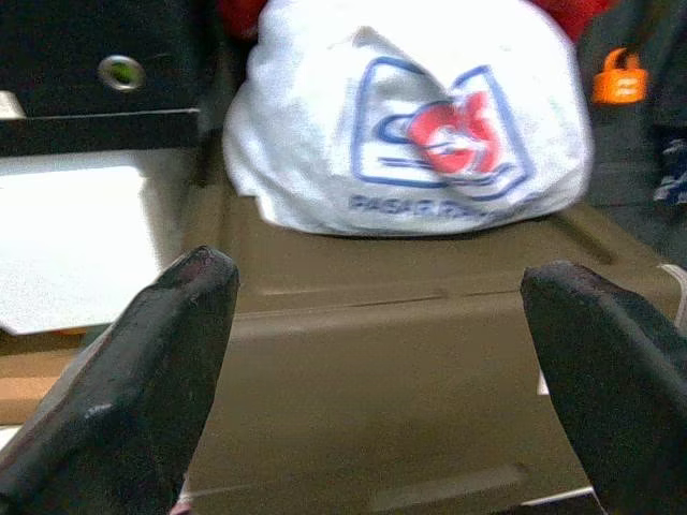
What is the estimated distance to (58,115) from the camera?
0.324 m

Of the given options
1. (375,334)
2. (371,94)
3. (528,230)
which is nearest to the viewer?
(375,334)

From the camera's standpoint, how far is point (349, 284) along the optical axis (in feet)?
1.063

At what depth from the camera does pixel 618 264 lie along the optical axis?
34.1cm

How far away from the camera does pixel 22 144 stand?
0.332 metres

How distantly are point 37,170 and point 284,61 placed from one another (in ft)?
0.739

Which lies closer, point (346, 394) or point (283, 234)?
point (346, 394)

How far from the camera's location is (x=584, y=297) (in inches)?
3.02

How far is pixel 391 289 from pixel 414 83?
0.508 ft

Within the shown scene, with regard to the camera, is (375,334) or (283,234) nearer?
(375,334)

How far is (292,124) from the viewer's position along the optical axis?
342mm

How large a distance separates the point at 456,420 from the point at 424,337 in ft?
0.246

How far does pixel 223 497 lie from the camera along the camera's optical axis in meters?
0.296

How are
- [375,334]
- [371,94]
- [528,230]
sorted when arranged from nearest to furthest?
[375,334] < [371,94] < [528,230]

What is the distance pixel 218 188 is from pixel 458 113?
238 mm

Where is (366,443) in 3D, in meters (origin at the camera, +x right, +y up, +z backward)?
(0.016, -0.133, -0.303)

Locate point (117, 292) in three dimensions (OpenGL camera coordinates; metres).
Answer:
(-0.219, -0.038, -0.419)

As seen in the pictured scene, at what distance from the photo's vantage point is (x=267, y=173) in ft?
1.277

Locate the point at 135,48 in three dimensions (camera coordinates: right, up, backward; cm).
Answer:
(-14.8, 14.5, -30.6)

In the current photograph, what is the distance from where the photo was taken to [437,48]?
1.019ft

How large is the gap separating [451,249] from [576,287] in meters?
0.299

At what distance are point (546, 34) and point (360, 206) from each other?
0.754 feet

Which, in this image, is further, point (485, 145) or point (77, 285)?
point (77, 285)
